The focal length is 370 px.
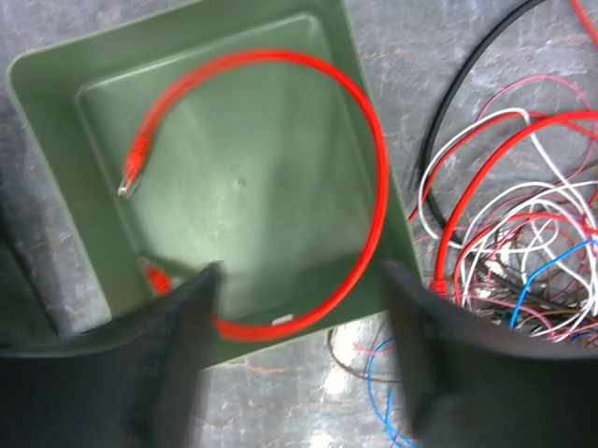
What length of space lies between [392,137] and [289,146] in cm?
7.6

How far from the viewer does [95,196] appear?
0.234 metres

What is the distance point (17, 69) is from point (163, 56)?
0.082 m

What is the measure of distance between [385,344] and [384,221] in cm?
10.5

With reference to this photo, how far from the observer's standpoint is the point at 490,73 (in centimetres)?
26.2

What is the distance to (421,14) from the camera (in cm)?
25.3

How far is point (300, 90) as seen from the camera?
0.834 ft

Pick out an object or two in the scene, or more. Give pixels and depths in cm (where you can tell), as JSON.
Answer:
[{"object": "tray", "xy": [243, 187], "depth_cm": 26.2}, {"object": "red cable", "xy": [381, 187]}]

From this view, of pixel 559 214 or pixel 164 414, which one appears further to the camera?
pixel 559 214

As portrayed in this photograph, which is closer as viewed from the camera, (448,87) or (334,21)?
(334,21)

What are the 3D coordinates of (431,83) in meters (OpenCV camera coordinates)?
(0.091, -0.102, 0.261)

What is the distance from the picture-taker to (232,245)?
0.269 meters

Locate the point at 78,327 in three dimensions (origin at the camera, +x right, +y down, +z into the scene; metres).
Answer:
(-0.169, 0.076, 0.271)

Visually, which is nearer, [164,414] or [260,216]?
[164,414]

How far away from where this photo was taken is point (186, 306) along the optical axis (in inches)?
3.91

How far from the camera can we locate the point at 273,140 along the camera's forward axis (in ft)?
0.848

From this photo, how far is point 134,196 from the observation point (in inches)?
10.17

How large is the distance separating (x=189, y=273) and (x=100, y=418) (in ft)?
0.706
